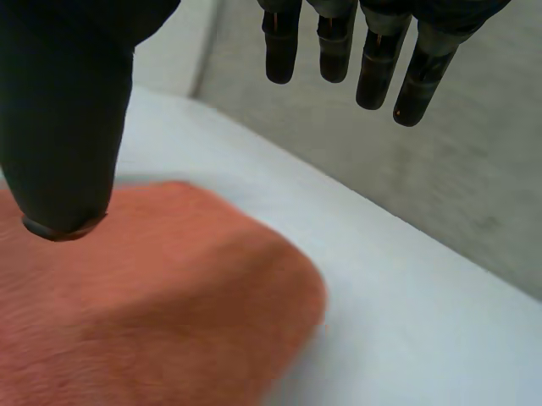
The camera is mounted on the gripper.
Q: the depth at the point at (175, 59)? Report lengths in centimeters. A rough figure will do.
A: 83
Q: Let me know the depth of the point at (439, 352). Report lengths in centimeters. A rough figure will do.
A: 31
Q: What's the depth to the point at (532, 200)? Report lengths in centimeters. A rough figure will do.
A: 52
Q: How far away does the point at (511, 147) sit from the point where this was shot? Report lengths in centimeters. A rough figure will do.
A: 53
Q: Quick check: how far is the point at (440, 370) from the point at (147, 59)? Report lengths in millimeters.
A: 809
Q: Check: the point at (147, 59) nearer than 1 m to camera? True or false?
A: True
